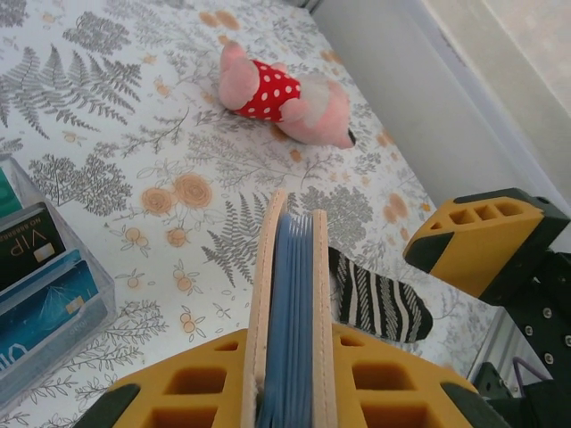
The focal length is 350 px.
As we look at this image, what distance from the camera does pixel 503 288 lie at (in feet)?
0.62

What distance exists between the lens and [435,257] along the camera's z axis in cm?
17.0

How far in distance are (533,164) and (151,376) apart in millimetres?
747

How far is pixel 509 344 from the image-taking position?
59.8 cm

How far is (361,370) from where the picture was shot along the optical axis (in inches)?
2.78

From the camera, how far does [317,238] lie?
8.3cm

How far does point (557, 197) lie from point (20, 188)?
2.510 ft

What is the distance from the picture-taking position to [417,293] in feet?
1.65

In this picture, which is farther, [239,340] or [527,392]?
[527,392]

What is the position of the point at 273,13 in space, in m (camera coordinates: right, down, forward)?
(-0.015, -0.367, 0.638)

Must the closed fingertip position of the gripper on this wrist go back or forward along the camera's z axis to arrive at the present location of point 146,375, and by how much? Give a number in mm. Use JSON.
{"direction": "back", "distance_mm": 27}

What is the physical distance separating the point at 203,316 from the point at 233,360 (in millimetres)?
246

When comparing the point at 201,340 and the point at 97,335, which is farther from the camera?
the point at 201,340

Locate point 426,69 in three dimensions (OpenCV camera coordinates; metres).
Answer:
(0.290, -0.291, 0.702)

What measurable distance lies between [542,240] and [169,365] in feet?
0.59

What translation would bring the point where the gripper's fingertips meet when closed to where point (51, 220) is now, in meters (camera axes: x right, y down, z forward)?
(-0.144, -0.031, 0.122)

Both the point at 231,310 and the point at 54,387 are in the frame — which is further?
the point at 231,310

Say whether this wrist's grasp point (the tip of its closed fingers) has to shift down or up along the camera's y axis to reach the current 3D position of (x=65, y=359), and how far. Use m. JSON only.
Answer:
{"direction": "down", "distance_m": 0.062}

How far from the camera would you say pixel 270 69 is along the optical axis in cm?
42.2

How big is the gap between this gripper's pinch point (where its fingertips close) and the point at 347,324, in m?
0.31

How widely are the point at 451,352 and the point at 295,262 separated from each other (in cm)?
50.6

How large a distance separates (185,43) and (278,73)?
0.14 metres

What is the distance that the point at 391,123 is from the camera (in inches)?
30.38

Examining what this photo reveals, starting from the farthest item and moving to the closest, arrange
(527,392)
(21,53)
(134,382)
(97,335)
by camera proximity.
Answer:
(527,392) > (21,53) > (97,335) > (134,382)

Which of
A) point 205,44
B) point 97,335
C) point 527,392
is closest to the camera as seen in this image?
point 97,335

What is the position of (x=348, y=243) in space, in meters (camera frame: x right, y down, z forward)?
(0.088, 0.039, 0.463)

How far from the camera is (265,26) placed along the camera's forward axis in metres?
0.60
